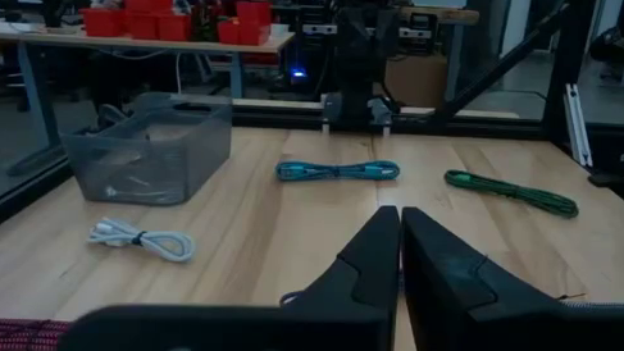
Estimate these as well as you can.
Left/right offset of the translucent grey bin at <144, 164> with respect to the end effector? Left: 259 millimetres
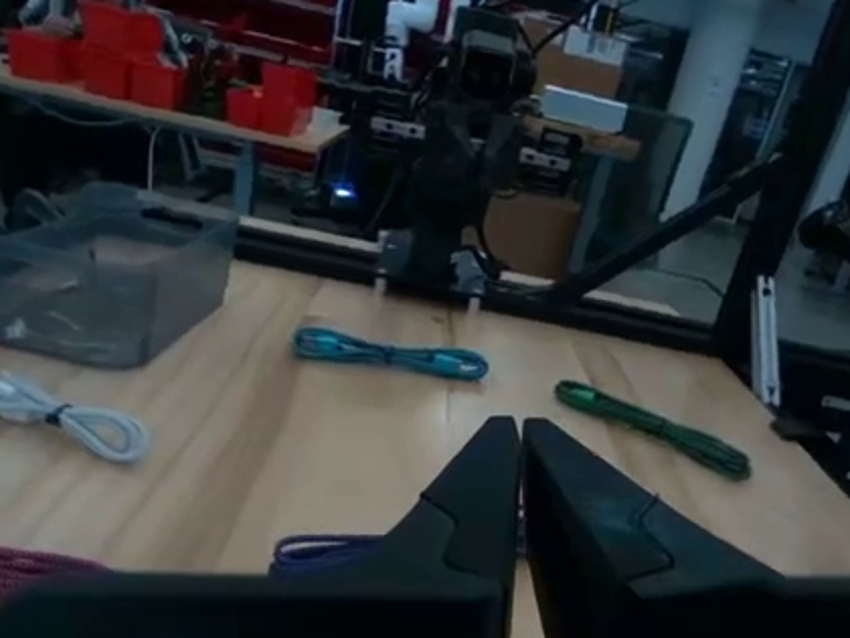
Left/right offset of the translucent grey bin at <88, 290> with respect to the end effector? Left: 269 millimetres
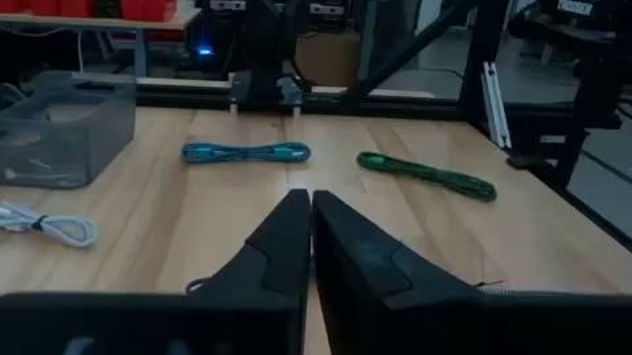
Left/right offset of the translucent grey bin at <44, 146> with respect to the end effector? Left: 258 millimetres
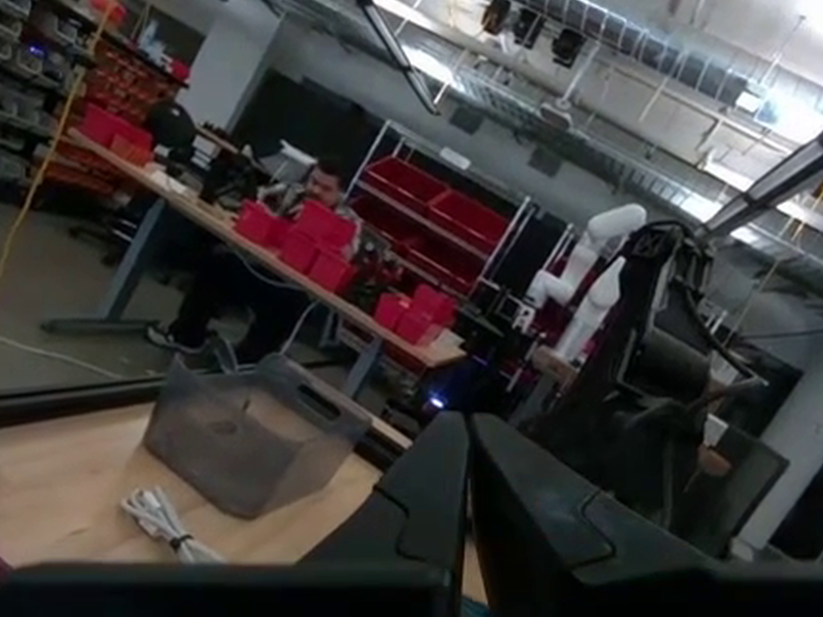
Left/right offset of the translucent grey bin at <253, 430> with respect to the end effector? Left: 141 millimetres
